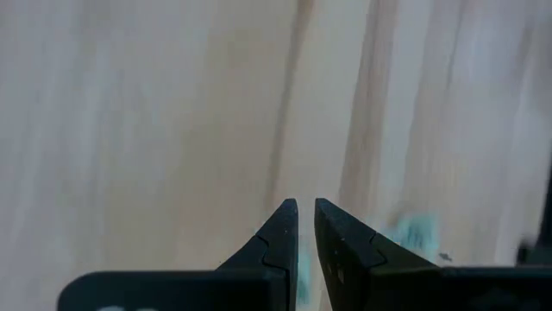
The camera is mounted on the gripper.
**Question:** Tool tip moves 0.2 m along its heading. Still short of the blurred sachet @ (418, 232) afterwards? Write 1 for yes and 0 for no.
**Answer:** 0

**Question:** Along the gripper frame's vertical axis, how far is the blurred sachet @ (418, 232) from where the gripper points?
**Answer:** down 0.059 m

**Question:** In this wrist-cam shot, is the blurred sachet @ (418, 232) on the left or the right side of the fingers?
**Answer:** right

